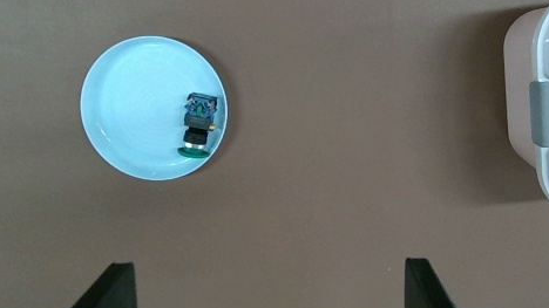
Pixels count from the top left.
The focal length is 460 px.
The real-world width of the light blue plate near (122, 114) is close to eighteen centimetres.
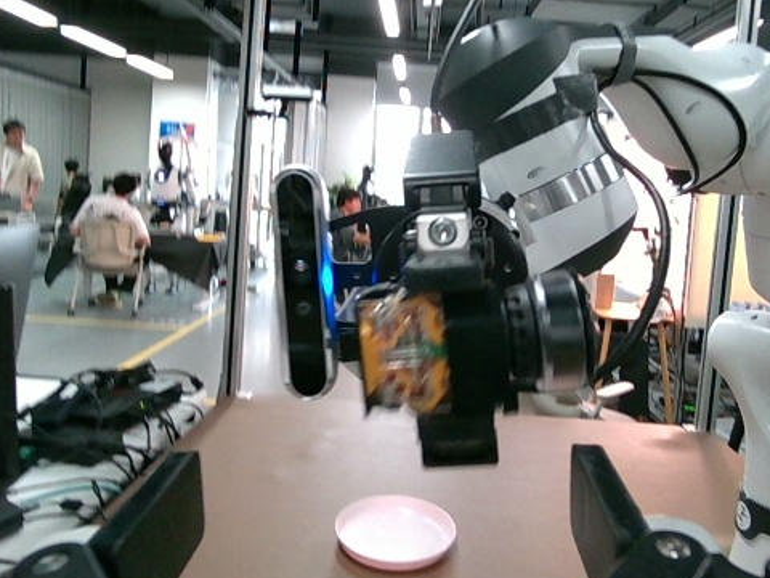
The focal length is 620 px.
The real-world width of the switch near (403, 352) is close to three centimetres.
